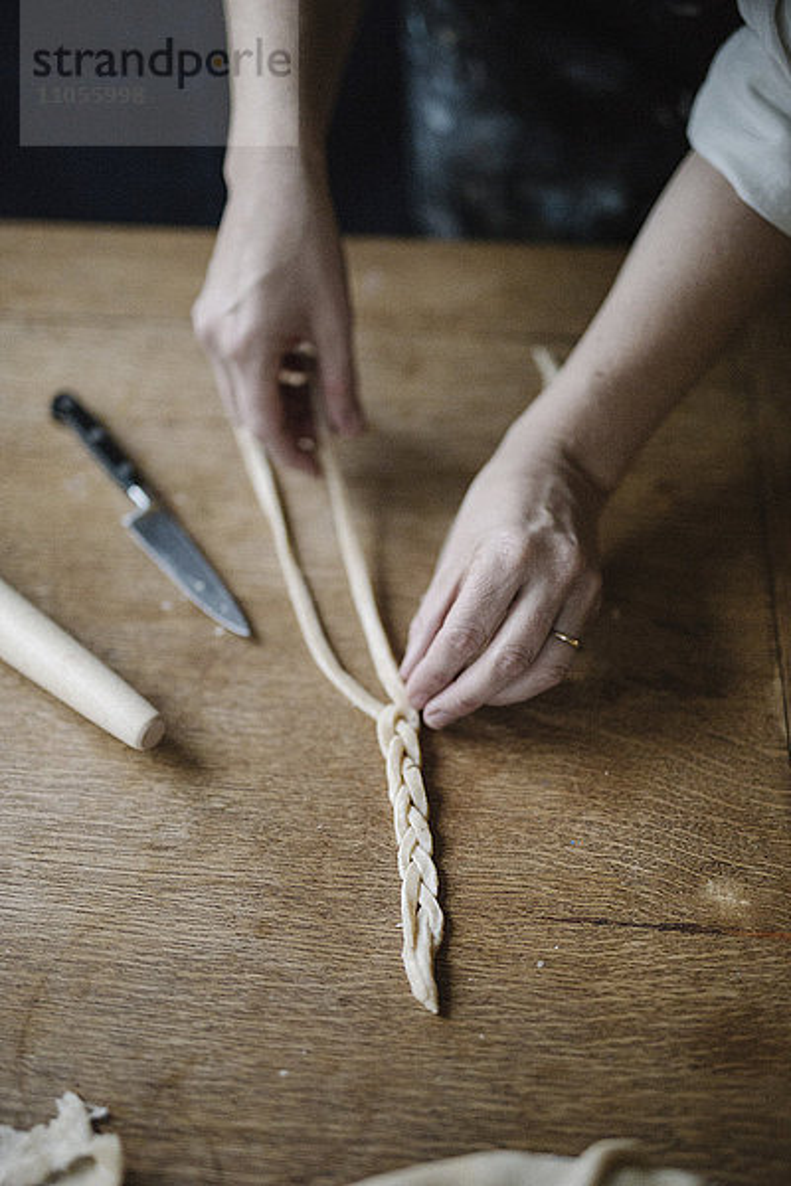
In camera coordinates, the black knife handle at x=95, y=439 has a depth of 33.1 in.
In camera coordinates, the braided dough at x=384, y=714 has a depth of 29.3 in.
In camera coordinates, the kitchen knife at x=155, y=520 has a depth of 31.9 in.
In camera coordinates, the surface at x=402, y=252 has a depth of 37.7 in.
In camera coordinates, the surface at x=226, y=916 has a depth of 27.0 in.
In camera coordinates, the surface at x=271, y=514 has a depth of 32.4 in.
